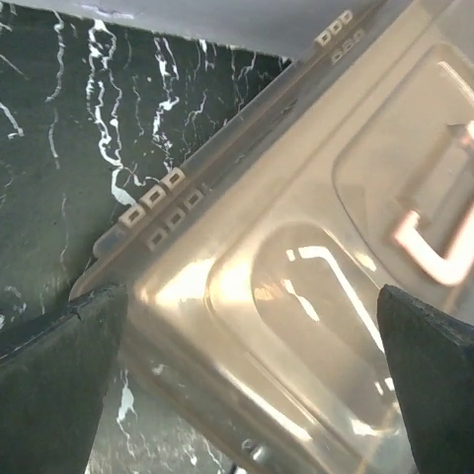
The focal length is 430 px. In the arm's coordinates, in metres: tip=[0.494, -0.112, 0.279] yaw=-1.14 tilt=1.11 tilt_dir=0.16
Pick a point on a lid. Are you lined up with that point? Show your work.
Lid: at (321, 257)
Where the gripper would land if it went straight down: (195, 296)
Gap right in the picture ≈ 0.069 m
Gap up in the picture ≈ 0.022 m
Picture right, in the arm's axes = (cos(yaw), sin(yaw)) = (cos(-1.14), sin(-1.14)) = (0.418, -0.909)
Picture up, in the arm's axes = (-sin(yaw), cos(yaw)) = (0.909, 0.418)
Move = gap right · picture right + gap up · picture up = 0.069 · (0.418, -0.909) + 0.022 · (0.909, 0.418) = (0.049, -0.054) m
Target = tip + move = (0.494, -0.112) + (0.049, -0.054) = (0.543, -0.166) m
Distance to move = √(0.049² + (-0.054)²) = 0.073 m
Lined up (within 0.02 m)? 0.073 ≥ 0.02, so no
